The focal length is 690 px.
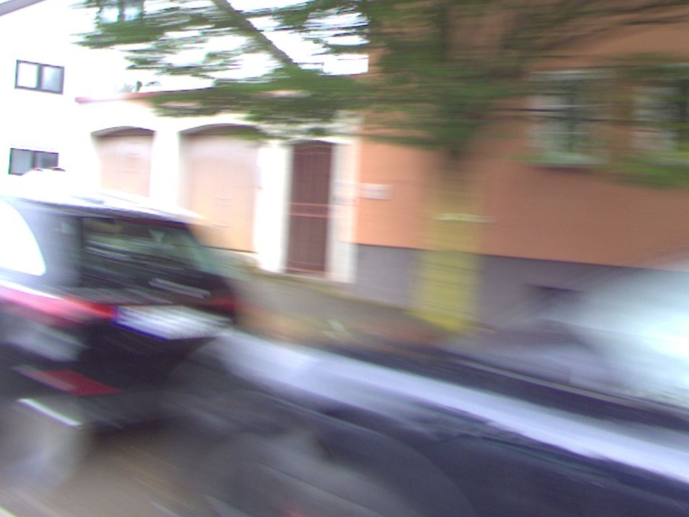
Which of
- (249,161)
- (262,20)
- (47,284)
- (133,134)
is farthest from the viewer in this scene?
(133,134)

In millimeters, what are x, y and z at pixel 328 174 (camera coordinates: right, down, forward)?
(-222, -1285, 10848)

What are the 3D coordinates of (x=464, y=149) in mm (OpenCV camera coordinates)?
(943, -812, 5223)

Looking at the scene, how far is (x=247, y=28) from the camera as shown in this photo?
20.3ft

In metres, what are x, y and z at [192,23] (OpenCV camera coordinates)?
(-1.48, -2.25, 6.94)

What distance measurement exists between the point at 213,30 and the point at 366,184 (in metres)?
4.47

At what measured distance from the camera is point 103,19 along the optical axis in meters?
6.03

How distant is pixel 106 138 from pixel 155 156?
5.68ft

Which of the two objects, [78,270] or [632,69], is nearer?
[78,270]

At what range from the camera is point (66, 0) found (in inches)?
246

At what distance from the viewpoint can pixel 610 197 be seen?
8.01m

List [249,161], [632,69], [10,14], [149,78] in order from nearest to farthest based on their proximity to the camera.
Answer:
[632,69], [149,78], [249,161], [10,14]

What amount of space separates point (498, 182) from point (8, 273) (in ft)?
21.0

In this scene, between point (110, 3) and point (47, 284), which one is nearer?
point (47, 284)

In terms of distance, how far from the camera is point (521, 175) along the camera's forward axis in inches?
342

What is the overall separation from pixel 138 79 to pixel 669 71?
14.9ft

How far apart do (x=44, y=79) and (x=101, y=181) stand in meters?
10.3

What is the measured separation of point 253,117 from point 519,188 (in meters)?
3.50

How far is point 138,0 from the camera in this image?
7.09 metres

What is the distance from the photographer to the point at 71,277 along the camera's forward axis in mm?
3839

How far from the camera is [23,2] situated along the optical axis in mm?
22652

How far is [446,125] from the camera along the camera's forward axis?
17.0 feet
